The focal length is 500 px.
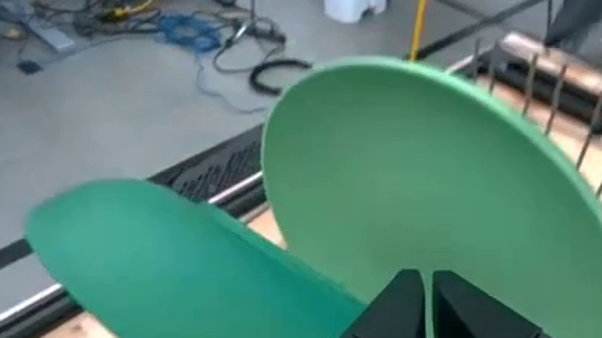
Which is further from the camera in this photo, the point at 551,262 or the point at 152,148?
the point at 152,148

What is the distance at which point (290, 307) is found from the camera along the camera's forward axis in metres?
0.139

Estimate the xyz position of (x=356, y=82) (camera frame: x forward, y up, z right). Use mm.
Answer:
(264, 44, 29)

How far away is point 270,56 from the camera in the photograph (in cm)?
251.8

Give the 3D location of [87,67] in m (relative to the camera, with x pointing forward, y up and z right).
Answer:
(2.369, 0.431, -0.903)

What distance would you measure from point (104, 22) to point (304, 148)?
264.1cm

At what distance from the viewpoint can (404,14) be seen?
9.724 ft

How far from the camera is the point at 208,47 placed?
2558 millimetres

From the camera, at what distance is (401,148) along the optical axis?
10.61 inches

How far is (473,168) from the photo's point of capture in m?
0.242

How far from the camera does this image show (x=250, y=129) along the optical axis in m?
2.056

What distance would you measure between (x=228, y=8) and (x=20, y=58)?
3.388ft

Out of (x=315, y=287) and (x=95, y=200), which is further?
(x=95, y=200)

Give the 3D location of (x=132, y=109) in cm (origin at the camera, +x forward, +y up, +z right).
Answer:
(214.5, 23.1, -65.5)

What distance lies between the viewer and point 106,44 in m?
2.536

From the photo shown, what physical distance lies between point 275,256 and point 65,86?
7.615ft

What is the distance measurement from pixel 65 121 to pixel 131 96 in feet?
0.871

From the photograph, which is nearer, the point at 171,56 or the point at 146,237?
the point at 146,237

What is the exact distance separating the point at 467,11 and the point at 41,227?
3.215 meters

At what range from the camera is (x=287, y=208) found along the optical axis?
341 millimetres

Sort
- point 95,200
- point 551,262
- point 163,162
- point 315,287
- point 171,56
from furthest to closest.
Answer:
point 171,56 → point 163,162 → point 551,262 → point 95,200 → point 315,287

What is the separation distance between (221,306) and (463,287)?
73mm

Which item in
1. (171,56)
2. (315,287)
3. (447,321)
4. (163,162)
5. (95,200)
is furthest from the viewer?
(171,56)
